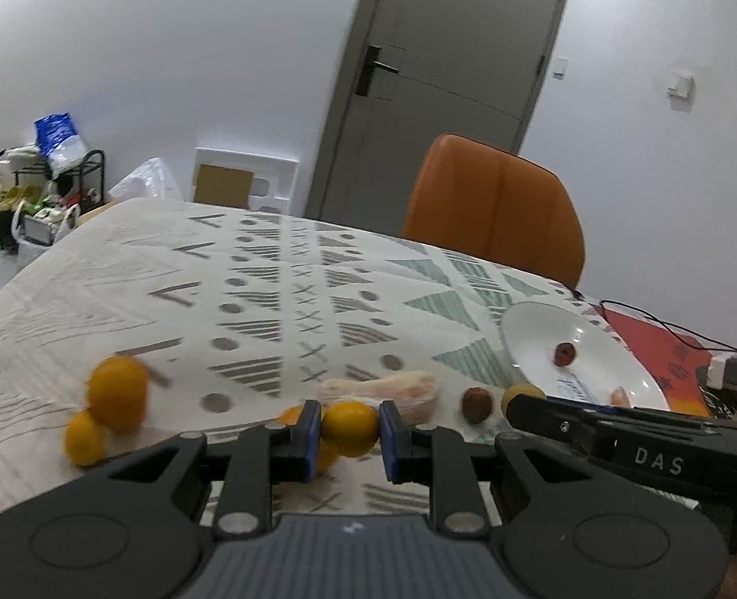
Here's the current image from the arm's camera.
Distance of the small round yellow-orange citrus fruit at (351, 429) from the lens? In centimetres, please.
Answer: It's 12.8 centimetres away.
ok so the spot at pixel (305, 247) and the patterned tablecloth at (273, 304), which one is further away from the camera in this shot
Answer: It's the spot at pixel (305, 247).
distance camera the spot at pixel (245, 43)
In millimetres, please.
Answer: 1284 millimetres.
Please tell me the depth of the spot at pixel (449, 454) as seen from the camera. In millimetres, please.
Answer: Somewhere near 86 millimetres.
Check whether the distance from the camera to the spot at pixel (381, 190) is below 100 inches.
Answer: Yes
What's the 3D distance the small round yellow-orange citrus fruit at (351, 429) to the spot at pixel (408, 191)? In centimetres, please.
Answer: Looks like 168.4 centimetres.
